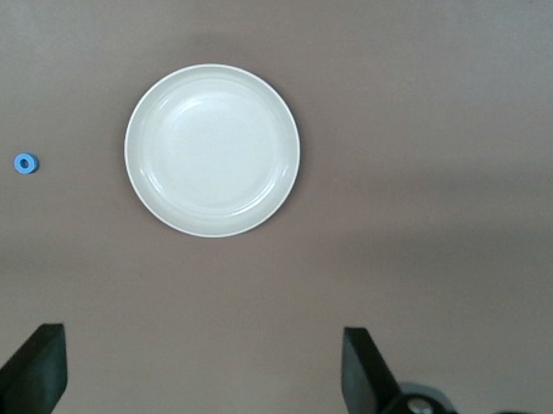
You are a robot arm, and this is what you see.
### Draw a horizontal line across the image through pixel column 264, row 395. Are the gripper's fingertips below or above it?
above

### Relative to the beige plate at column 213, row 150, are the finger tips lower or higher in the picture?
lower

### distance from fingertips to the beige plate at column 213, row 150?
0.397 metres

